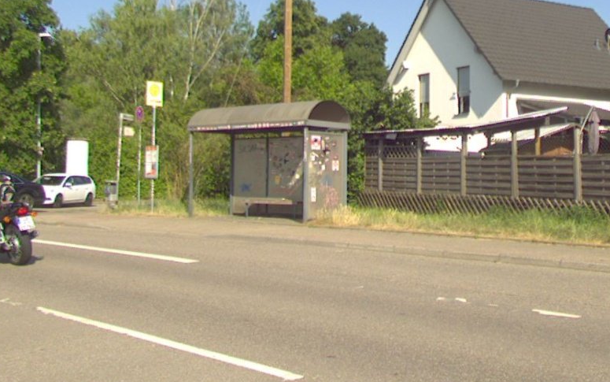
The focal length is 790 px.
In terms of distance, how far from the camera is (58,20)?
4064 cm

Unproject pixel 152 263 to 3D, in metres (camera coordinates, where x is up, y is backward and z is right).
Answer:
(-1.08, -12.58, -2.33)

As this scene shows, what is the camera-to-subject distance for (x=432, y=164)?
1982 cm

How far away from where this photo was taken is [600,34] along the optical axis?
39.7m

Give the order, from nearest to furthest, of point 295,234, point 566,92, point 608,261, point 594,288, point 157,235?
point 594,288 < point 608,261 < point 295,234 < point 157,235 < point 566,92

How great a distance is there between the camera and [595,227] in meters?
14.3

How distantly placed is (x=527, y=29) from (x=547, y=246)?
2581 cm

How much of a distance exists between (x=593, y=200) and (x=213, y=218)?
1011 centimetres

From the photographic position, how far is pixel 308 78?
32597 mm

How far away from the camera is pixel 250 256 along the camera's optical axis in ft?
43.9

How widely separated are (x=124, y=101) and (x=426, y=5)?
32.3m

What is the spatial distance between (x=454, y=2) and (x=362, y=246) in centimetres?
2531

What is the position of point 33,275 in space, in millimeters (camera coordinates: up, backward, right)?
(-1142, -11579, -3781)

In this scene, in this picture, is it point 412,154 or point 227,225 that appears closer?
point 227,225

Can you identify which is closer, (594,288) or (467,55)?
(594,288)

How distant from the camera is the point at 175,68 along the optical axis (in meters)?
60.6

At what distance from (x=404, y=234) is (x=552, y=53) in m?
23.5

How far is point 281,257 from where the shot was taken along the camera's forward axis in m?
13.1

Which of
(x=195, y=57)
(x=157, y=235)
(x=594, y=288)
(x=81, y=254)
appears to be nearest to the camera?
(x=594, y=288)

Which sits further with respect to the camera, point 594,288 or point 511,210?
point 511,210

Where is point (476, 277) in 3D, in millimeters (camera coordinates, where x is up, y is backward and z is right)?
(-1134, -10472, 2324)

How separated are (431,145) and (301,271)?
13.7 metres

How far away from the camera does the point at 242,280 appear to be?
34.6ft
